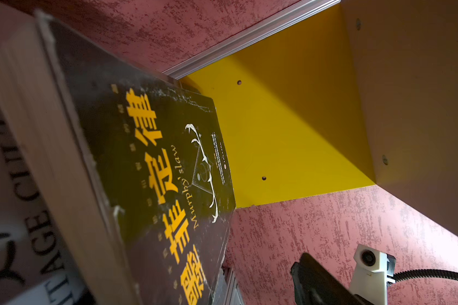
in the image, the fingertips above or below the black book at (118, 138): below
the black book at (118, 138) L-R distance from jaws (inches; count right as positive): -1.5
